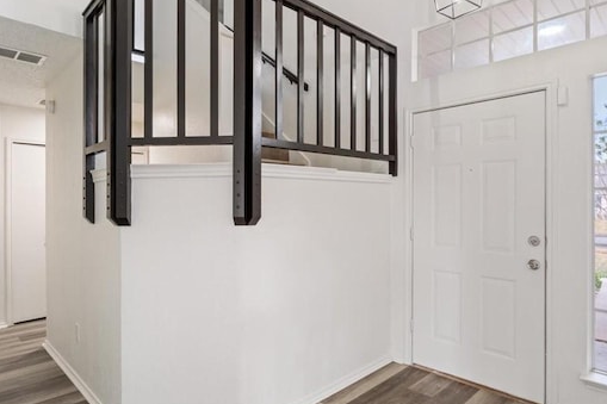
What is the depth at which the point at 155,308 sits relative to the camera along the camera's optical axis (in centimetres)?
215

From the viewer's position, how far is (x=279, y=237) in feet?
7.67

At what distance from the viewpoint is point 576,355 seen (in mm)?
2405

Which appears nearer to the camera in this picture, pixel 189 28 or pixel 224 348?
pixel 224 348

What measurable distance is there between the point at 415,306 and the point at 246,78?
2.11 metres

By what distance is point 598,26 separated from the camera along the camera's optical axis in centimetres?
239

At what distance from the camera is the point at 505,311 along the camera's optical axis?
106 inches

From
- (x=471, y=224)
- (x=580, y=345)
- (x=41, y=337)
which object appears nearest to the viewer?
(x=580, y=345)

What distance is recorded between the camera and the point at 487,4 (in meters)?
2.74

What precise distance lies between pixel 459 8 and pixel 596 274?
192 centimetres

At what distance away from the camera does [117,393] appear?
218cm

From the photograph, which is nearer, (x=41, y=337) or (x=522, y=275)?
(x=522, y=275)

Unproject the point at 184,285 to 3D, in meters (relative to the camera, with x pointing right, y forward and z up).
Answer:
(-0.65, 2.15, -0.45)

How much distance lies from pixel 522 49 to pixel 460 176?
87cm

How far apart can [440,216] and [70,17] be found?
2.82 m

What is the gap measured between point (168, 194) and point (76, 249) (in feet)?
3.88

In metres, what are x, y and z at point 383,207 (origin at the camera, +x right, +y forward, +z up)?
(0.61, 3.16, -0.05)

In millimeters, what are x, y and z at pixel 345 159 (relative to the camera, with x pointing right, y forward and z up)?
(346, 3440, 360)

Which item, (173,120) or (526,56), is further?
(173,120)

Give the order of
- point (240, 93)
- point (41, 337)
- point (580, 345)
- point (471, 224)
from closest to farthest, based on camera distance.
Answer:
point (240, 93)
point (580, 345)
point (471, 224)
point (41, 337)

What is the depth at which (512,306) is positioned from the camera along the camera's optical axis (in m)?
2.68

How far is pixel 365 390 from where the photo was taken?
2.73 m

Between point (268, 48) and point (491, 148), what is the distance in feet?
7.68
